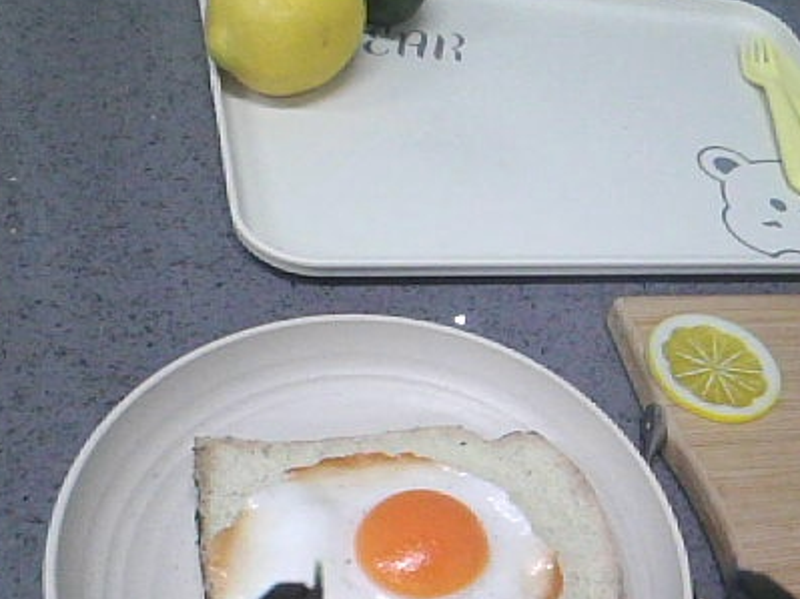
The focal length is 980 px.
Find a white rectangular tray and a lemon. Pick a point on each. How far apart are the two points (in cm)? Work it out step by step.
White rectangular tray: pixel (544, 125), depth ≈ 53.4 cm
Lemon: pixel (281, 33), depth ≈ 45.1 cm
Difference in the image plane ≈ 12.3 cm
Depth difference = 53.4 - 45.1 = 8.3 cm
Straight-line distance = √(difference in the image plane² + depth difference²) = √(12.3² + 8.3²) = 14.8 cm
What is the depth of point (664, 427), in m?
0.39
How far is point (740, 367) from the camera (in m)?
0.41
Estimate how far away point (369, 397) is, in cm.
36.9
